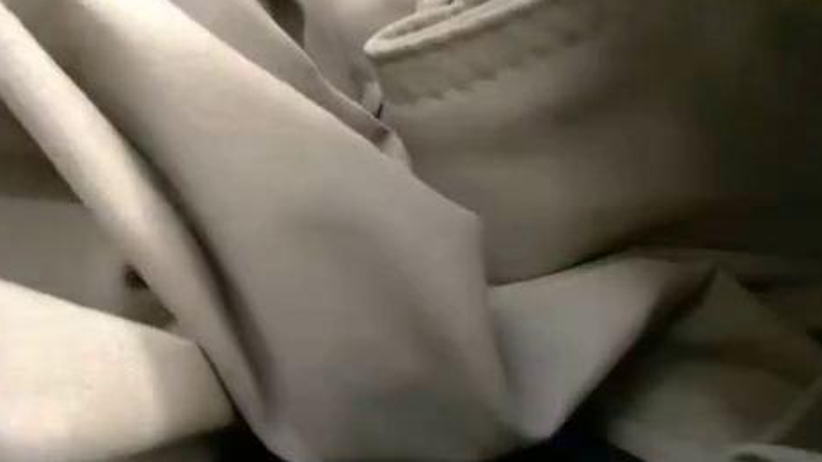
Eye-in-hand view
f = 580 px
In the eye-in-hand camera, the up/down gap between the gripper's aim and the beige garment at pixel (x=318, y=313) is 0.029 metres up.
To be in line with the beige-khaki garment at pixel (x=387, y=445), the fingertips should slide 0.006 metres to the left.
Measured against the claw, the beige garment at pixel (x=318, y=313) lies left.
